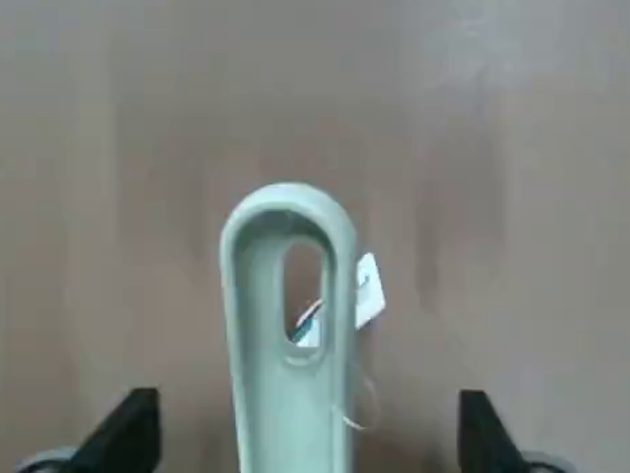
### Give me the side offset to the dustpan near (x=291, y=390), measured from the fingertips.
In the left-right direction, the dustpan near (x=291, y=390) is displaced from the claw by 0.6 centimetres to the left.

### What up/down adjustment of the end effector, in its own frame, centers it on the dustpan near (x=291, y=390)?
From the hand camera's perspective, the dustpan near (x=291, y=390) is offset from the gripper centerline by 0.2 centimetres up.

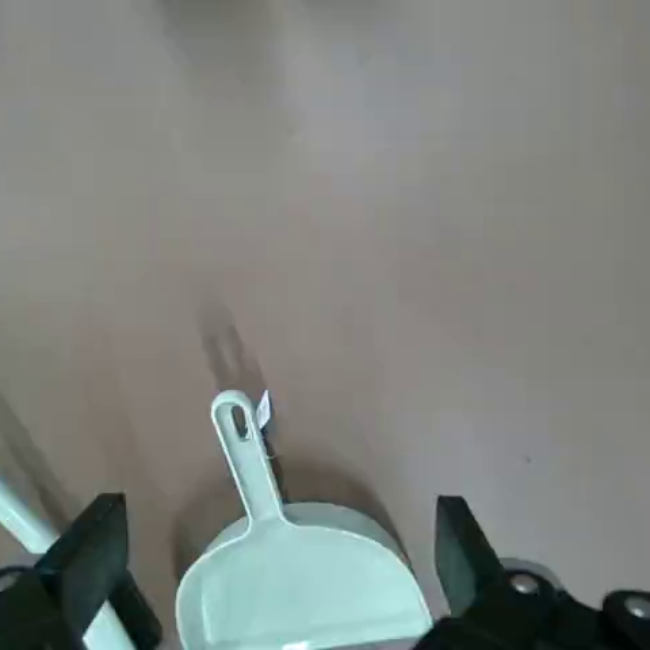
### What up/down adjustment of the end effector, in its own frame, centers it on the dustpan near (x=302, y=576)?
From the hand camera's perspective, the dustpan near (x=302, y=576) is offset from the gripper centerline by 22.4 centimetres down.

